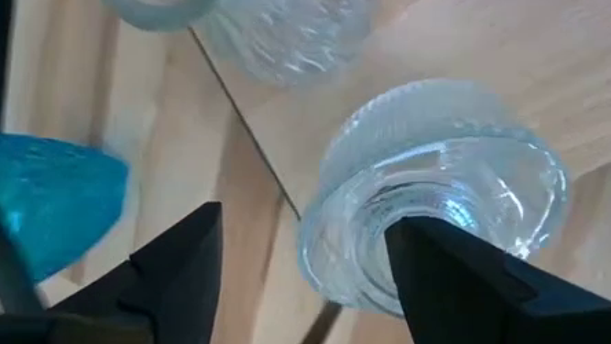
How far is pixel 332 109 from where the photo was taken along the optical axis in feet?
0.636

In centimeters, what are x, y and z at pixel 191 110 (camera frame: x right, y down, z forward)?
(-6.9, -3.7, 26.4)

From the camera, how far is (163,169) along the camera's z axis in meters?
0.277

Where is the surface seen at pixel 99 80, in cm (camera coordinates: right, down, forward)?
(-13.6, -6.1, 28.0)

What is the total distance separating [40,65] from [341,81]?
23.0 centimetres

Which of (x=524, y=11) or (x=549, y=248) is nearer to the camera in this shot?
(x=524, y=11)

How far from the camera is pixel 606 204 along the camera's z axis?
21.2cm

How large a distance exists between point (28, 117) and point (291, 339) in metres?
0.239

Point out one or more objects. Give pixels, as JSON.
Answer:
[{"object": "clear ribbed vase", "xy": [432, 190]}]

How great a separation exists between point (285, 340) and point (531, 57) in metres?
0.199

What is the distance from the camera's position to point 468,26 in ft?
0.567

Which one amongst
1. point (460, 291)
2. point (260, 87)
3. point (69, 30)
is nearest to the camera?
point (460, 291)

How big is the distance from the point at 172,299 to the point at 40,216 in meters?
0.187

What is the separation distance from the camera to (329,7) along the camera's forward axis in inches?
7.17

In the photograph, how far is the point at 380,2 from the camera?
0.179 metres

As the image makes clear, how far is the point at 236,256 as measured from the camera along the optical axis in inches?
10.69

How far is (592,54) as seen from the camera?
164mm

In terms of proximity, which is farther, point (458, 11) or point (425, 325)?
point (458, 11)
